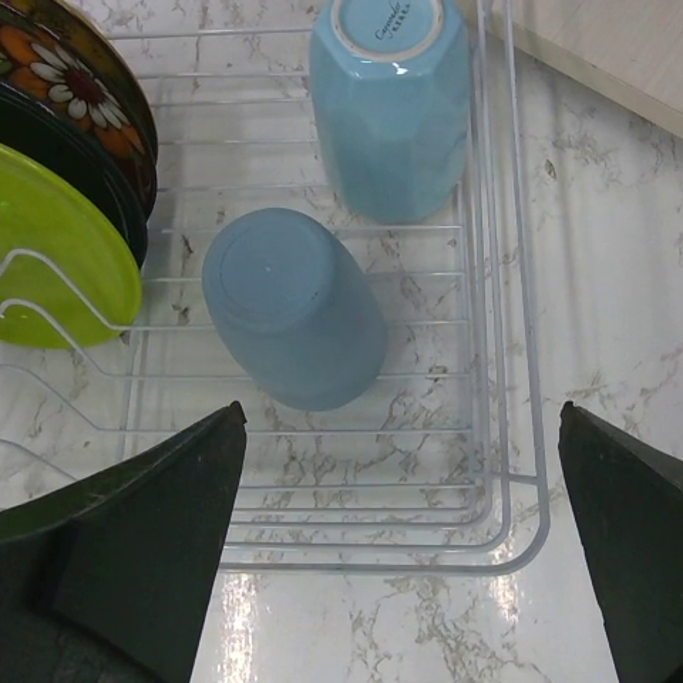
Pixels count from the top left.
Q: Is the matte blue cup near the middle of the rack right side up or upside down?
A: Upside down
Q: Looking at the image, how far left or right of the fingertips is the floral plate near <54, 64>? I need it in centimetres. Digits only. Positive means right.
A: -15.8
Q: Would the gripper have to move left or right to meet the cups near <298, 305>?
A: left
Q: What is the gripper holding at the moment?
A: Nothing
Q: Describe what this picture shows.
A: A robot gripper's dark open fingers are above a white wire dish rack on a marbled surface, with two blue cups and several plates, including a green one and a floral one.
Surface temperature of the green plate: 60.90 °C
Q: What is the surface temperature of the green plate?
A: The green plate's surface temperature is 60.90 °C.
